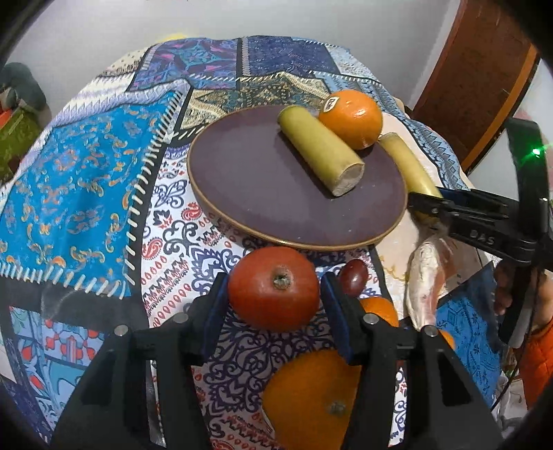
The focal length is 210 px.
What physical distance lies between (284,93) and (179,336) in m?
0.334

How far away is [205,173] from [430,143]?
0.338 metres

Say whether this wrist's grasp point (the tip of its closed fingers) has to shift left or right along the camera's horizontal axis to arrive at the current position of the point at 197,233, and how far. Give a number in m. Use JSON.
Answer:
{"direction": "left", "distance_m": 0.054}

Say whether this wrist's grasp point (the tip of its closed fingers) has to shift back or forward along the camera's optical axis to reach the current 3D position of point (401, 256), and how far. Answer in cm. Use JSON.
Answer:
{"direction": "forward", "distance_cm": 2.5}

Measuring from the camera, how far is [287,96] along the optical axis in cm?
28.8

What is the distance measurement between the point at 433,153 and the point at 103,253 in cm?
41.9

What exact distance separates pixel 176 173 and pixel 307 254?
4.82 inches

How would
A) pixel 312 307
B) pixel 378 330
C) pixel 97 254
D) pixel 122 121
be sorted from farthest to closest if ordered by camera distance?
pixel 122 121
pixel 97 254
pixel 312 307
pixel 378 330

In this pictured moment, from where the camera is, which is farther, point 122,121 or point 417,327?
point 122,121

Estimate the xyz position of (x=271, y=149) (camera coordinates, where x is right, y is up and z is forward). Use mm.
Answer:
(-6, 69, 191)

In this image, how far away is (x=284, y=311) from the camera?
92mm

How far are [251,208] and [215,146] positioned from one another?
0.247 ft

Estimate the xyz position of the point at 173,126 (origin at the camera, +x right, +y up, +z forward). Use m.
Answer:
(-0.117, 0.109, 0.202)

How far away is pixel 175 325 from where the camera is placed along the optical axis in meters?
0.069

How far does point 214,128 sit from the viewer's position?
18.6 cm

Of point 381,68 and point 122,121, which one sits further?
point 381,68

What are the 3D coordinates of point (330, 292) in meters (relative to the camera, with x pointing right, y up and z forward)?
(0.026, -0.033, 0.096)

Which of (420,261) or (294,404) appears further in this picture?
(420,261)

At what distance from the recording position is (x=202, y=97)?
259 millimetres

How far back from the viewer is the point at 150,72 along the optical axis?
248 mm

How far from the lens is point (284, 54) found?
0.347 metres

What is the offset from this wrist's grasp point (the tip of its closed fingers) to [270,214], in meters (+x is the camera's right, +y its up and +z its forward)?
(-0.005, 0.041, 0.014)

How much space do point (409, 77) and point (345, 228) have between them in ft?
7.092

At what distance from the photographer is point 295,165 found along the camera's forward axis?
183 mm

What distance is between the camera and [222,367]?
0.323ft

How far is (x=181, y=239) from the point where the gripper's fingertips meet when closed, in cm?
6.7

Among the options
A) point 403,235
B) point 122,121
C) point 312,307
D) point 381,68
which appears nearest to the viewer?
point 312,307
